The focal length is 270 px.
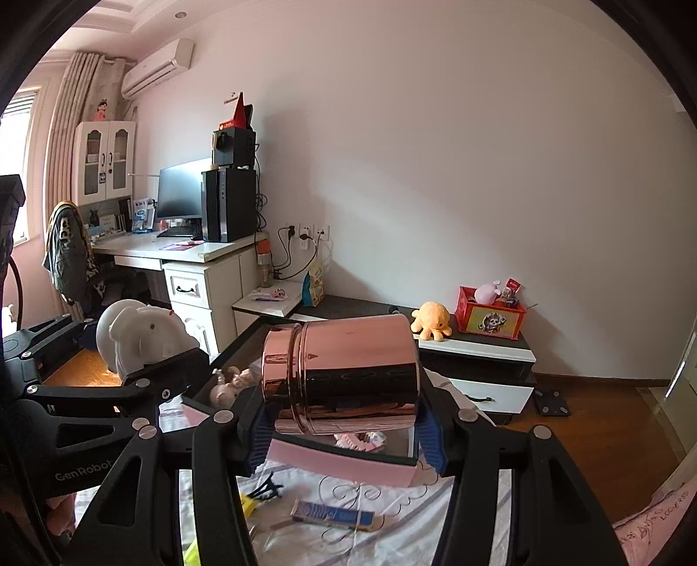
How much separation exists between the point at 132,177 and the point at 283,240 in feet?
5.52

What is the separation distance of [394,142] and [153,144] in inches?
73.34

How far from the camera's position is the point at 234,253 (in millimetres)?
1229

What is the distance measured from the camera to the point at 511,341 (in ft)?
3.66

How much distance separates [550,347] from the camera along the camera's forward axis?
1.29 m

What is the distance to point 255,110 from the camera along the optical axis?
124.7 cm

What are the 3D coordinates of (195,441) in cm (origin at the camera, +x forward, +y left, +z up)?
(6.1, 4.3, -4.1)

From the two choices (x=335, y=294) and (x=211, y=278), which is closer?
(x=211, y=278)

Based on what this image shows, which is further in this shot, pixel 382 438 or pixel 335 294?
pixel 335 294

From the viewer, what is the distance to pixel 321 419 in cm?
9.3

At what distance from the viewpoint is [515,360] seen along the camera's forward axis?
1.00 m

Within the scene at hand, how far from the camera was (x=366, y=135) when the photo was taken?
1184 mm

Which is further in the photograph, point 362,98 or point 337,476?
point 362,98

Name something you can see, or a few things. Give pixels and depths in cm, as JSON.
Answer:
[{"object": "pink box", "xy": [349, 464], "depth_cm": 23.3}, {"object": "hair clip", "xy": [266, 488], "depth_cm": 21.8}, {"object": "doll", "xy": [227, 385], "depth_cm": 31.4}, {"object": "figurine", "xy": [140, 340], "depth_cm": 10.1}, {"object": "blue packet", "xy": [336, 516], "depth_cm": 19.4}]

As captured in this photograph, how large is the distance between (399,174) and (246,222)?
82.6 centimetres

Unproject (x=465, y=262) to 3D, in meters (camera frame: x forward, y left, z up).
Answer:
(1.285, -0.634, 0.184)

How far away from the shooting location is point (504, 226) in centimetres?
116.6

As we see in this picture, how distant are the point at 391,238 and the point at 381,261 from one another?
0.13 metres
